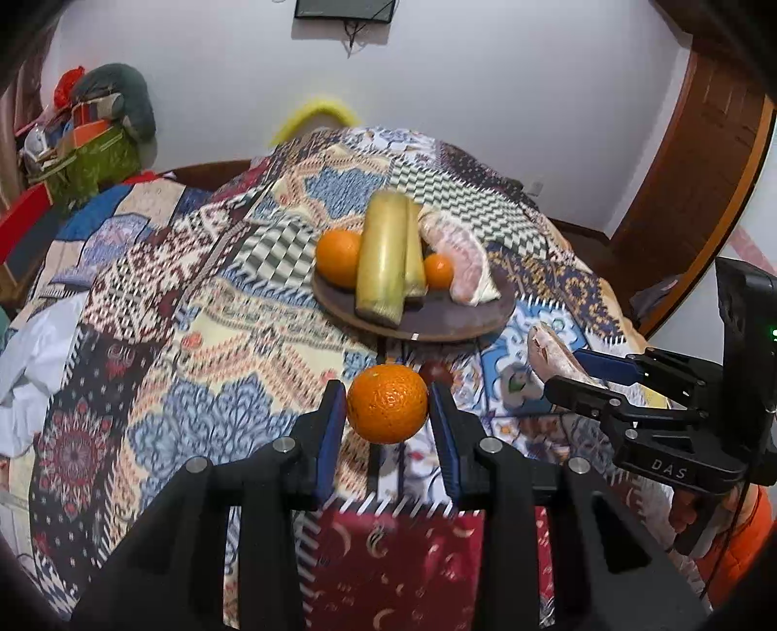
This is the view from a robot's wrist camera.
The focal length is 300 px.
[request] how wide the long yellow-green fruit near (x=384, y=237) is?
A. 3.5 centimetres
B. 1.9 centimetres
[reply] A.
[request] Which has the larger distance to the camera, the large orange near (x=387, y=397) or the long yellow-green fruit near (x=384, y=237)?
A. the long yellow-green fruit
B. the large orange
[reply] A.
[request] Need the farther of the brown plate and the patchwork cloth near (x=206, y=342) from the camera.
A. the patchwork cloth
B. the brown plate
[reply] B.
